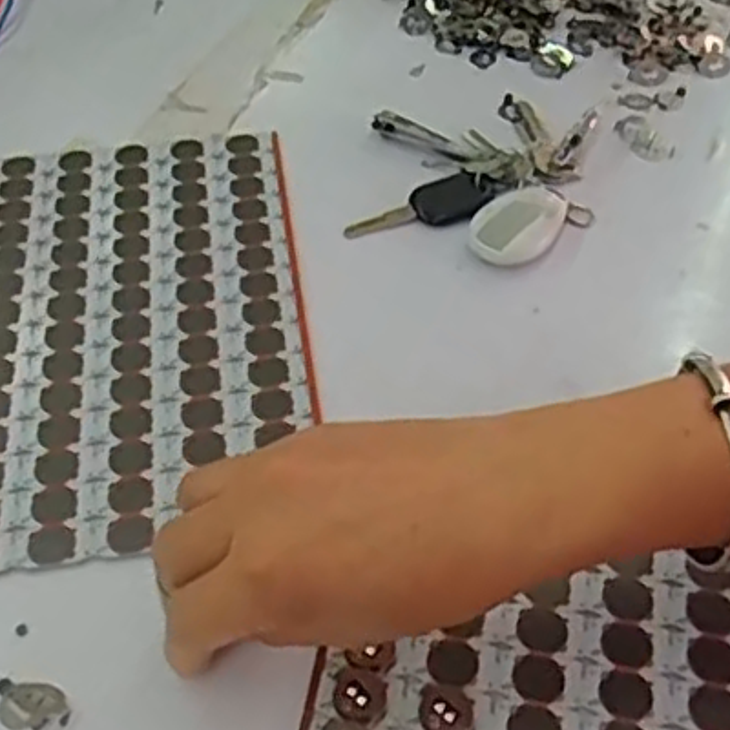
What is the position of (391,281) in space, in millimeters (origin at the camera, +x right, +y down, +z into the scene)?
(13, -40, 494)

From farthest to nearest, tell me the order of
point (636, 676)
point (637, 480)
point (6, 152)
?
point (6, 152), point (636, 676), point (637, 480)

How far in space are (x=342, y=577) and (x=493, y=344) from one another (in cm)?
19.6

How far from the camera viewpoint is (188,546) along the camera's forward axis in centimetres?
33.3

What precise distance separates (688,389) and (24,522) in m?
0.255

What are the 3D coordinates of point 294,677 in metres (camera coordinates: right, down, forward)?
(-0.025, 0.109, 0.368)

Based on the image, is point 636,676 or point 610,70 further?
point 610,70

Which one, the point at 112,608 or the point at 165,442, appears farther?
the point at 165,442

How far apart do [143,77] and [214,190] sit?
0.123 meters

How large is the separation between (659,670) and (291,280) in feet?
0.777

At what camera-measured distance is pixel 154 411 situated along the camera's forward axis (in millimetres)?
443

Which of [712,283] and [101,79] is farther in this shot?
[101,79]

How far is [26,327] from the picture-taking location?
1.551 feet

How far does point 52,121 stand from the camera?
0.573m

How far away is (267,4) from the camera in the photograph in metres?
0.655

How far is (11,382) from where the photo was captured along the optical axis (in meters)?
0.453

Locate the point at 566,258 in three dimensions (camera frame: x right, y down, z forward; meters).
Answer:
(0.098, -0.052, 0.498)

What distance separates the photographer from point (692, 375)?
0.332 m

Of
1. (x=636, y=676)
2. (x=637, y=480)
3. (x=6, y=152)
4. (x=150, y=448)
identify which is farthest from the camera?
(x=6, y=152)

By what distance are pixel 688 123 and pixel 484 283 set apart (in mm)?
173

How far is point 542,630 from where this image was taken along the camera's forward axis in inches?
14.90

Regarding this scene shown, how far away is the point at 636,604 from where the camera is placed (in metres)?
0.384

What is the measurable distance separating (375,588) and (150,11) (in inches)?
18.73
